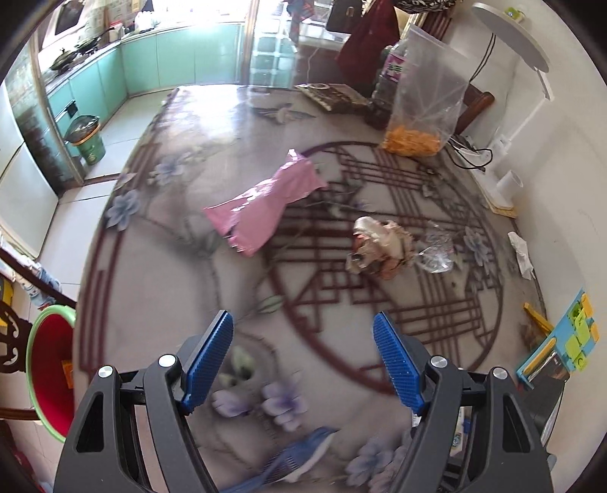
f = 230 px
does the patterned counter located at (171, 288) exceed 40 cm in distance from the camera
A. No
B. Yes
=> A. No
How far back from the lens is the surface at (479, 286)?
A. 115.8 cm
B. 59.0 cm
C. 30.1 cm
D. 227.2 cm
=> C. 30.1 cm
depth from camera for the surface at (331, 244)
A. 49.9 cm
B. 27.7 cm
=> B. 27.7 cm
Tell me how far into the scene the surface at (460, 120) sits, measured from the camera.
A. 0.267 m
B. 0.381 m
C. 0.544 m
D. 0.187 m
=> C. 0.544 m
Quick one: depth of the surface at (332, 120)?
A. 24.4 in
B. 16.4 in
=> B. 16.4 in
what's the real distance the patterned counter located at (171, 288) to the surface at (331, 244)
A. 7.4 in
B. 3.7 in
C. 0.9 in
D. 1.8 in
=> A. 7.4 in
